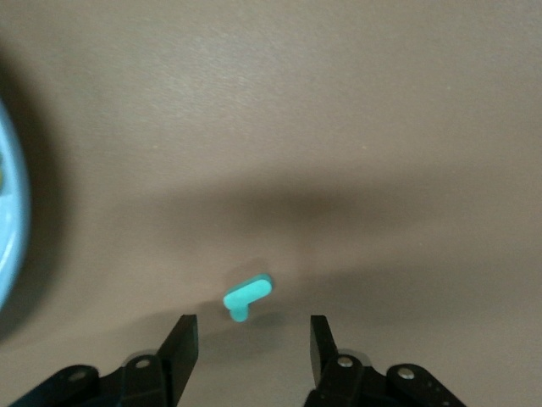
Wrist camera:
Input: How far are the fingers' ends from the blue plate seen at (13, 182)? [millimetres]
Output: Approx. 122 millimeters.
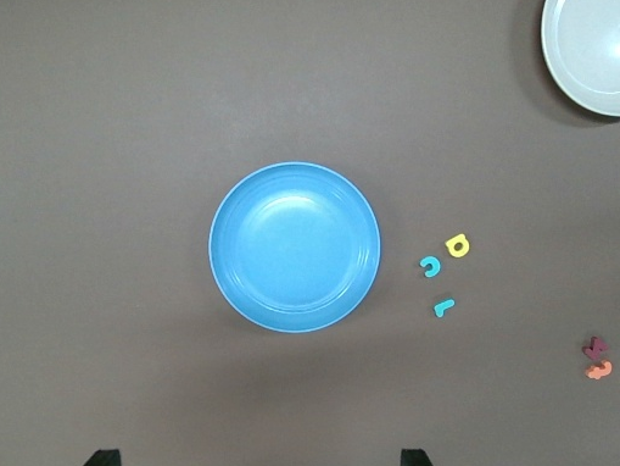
Input: How far are the fingers' ends from the blue plate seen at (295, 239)? [millimetres]
Output: Approx. 414 millimeters.
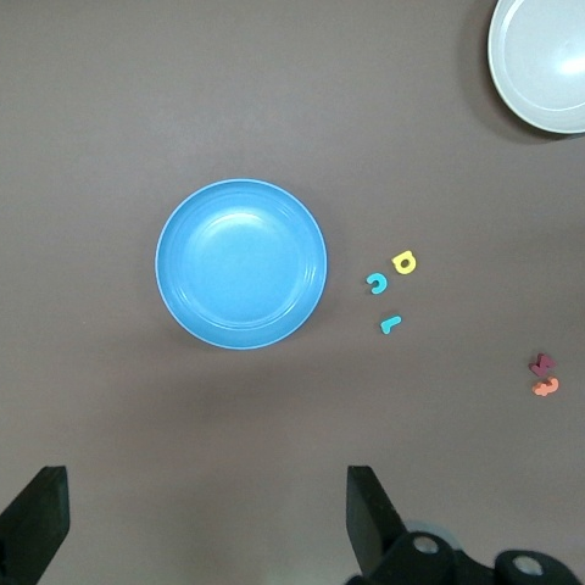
Input: How far are the fingers' ends from the blue plate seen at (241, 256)? [millimetres]
Output: Approx. 414 millimeters.
